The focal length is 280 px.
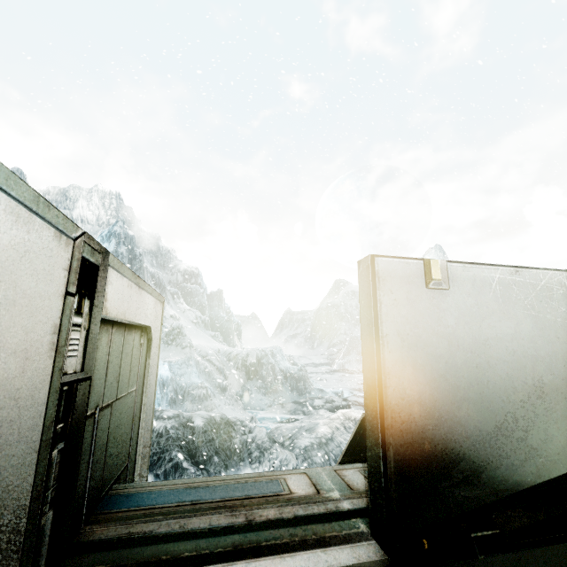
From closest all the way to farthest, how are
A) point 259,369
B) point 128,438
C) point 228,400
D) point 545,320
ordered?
point 545,320 < point 128,438 < point 228,400 < point 259,369

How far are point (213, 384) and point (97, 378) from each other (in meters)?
23.0

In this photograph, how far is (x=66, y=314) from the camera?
1.07m

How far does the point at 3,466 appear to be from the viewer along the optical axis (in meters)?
0.79

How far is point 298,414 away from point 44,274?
24.4 m

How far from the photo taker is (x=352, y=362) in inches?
2381

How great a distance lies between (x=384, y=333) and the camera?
1381 millimetres

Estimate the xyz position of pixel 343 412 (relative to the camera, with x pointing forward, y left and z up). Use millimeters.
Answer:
(17484, -3688, -7950)

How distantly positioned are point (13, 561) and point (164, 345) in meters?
28.0

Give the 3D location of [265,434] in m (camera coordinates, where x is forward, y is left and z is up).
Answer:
(12.91, 0.83, -6.88)

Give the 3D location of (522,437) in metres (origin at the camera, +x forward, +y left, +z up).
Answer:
(1.43, -1.20, -0.77)

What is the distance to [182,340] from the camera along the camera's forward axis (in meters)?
26.4

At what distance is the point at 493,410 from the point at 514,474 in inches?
11.8

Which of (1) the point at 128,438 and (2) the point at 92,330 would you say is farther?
(1) the point at 128,438

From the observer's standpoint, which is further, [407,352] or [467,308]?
[467,308]

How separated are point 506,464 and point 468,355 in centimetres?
53

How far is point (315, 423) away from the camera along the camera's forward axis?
53.1 ft

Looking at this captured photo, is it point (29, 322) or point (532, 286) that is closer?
point (29, 322)

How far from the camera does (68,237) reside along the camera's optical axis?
1.06 m

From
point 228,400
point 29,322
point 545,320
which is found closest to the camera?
point 29,322

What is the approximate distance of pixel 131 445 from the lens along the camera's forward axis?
2094mm

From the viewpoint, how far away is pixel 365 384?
144cm

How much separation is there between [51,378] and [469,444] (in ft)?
5.91
